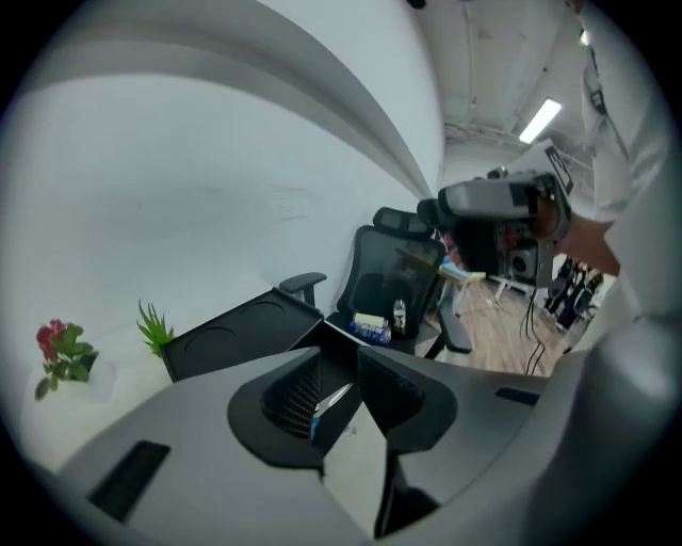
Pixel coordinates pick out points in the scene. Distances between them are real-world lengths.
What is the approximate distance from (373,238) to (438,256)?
1.243 ft

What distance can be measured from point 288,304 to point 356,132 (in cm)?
81.6

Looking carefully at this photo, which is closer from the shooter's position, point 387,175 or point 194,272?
point 194,272

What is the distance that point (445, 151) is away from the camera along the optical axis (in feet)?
9.597

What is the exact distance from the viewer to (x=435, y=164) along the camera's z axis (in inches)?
76.10

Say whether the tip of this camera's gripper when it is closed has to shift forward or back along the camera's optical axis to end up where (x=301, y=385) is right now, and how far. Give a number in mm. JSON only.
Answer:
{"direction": "back", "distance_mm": 24}

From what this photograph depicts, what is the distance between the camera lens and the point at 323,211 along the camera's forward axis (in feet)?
2.179

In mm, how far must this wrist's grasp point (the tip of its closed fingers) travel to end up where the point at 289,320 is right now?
190

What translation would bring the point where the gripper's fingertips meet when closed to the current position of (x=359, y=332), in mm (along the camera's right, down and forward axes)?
(96, 268, 700)

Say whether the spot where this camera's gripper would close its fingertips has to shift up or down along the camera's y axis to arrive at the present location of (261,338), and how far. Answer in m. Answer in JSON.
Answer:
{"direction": "down", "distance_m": 0.050}

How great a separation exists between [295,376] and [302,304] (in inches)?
8.97

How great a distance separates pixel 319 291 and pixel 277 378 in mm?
777

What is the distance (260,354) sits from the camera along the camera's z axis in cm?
19.5

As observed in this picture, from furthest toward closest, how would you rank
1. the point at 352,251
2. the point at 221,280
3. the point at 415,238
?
the point at 352,251 > the point at 415,238 > the point at 221,280

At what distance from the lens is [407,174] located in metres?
1.466

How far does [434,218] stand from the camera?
13.1cm

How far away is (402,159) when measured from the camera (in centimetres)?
105.4

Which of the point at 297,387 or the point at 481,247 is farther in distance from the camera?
the point at 481,247

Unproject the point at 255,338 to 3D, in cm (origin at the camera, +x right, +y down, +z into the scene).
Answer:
(-12.9, 10.3, 21.9)

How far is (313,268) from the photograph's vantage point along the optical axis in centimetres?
73.7

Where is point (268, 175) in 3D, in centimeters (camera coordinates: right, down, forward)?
(-20.9, -27.9, 40.7)

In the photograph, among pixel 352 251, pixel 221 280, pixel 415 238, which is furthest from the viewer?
pixel 352 251

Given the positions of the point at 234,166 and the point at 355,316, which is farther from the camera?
the point at 355,316

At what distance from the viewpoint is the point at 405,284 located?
0.820m

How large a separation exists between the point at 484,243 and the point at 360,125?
2.758ft

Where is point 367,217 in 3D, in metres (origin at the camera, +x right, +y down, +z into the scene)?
(0.178, -0.351, 1.008)

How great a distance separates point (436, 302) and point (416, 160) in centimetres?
162.3
